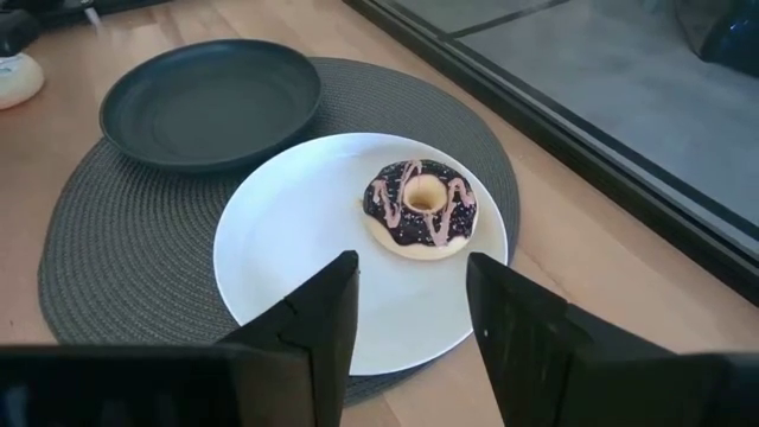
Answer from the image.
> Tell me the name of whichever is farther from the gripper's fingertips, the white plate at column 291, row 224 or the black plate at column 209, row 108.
The black plate
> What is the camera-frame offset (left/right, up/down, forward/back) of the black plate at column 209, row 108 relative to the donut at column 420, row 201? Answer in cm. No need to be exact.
19 centimeters left, 9 centimeters up and 9 centimeters forward
